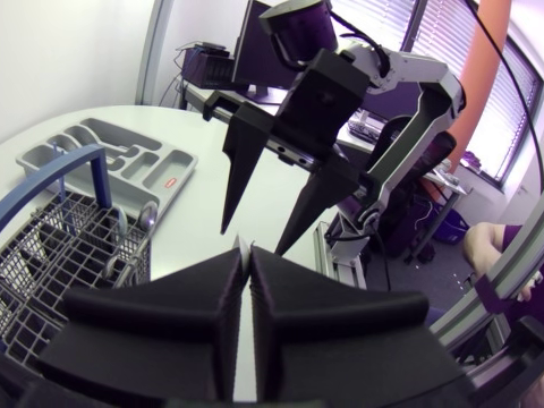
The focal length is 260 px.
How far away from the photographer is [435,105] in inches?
15.52

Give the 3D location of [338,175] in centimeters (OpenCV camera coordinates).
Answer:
(4.9, -2.1, 18.5)

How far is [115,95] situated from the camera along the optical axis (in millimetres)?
955

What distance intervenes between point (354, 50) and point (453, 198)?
1.817 m

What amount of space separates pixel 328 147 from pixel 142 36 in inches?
49.84

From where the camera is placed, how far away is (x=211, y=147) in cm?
74.7

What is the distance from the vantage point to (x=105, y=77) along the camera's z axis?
83.2 cm

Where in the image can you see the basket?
(30,266)

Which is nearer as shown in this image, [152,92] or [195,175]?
[195,175]

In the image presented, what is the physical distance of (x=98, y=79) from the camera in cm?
78.4

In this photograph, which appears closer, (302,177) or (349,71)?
(349,71)

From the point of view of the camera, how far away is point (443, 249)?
7.316ft

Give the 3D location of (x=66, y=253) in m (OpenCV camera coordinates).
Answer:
(-0.204, 0.055, 0.194)

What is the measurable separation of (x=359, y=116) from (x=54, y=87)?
2050 millimetres

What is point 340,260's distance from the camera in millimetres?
459

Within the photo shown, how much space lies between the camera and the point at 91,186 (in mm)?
433

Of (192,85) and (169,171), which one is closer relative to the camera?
(169,171)

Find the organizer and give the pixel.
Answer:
(139, 170)

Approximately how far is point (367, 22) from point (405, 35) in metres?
0.429
